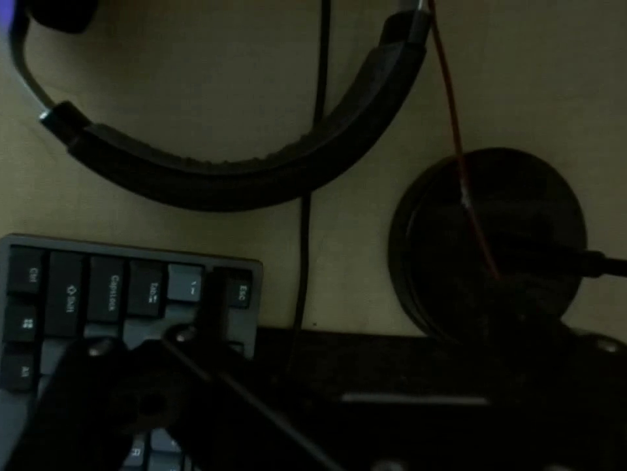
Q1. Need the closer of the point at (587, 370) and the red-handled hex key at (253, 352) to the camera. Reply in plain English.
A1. I can't tell, because I don't see any red-handled hex key.

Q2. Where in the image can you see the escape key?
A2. (242, 288)

